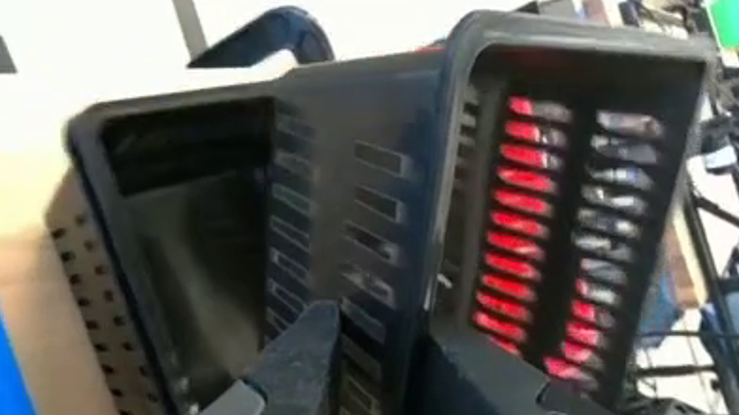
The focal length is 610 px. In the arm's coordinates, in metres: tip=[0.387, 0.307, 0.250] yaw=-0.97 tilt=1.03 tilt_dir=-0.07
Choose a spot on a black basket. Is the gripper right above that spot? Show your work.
Black basket: pixel (193, 240)
Spot straight below the gripper: (152, 378)
Gap right in the image ≈ 0.027 m
Gap up in the image ≈ 0.054 m
Image right, in the arm's axes = (cos(yaw), sin(yaw)) = (cos(-0.97), sin(-0.97)) = (0.565, -0.825)
Image up, in the arm's axes = (-sin(yaw), cos(yaw)) = (0.825, 0.565)
Move = gap right × image right + gap up × image up = 0.027 × (0.565, -0.825) + 0.054 × (0.825, 0.565) = (0.060, 0.008) m
Target = tip + move = (0.387, 0.307) + (0.060, 0.008) = (0.447, 0.315) m
Distance to move = √(0.060² + 0.008²) = 0.061 m
Lined up (within 0.02 m)? 0.061 ≥ 0.02, so no
